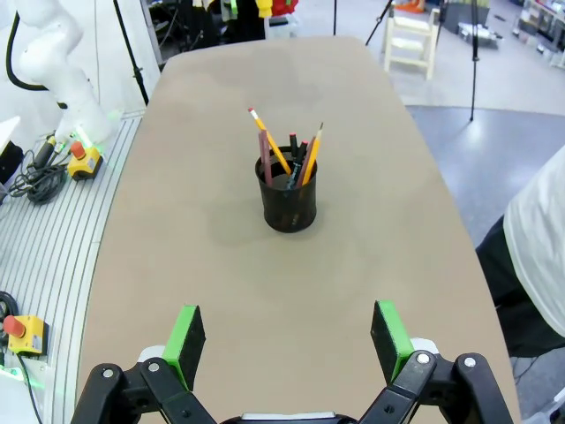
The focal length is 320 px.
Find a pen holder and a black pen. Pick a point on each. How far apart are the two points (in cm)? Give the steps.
Pen holder: pixel (289, 209), depth ≈ 43.5 cm
Black pen: pixel (303, 147), depth ≈ 42.6 cm
Difference across the image ≈ 8.6 cm
Depth difference = 43.5 - 42.6 = 0.9 cm
Straight-line distance = √(difference across the image² + depth difference²) = √(8.6² + 0.9²) = 8.6 cm
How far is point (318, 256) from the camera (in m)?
0.451
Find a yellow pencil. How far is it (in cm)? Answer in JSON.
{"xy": [283, 159], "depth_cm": 44.0}
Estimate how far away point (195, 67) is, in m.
0.814
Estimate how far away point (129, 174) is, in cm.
58.1
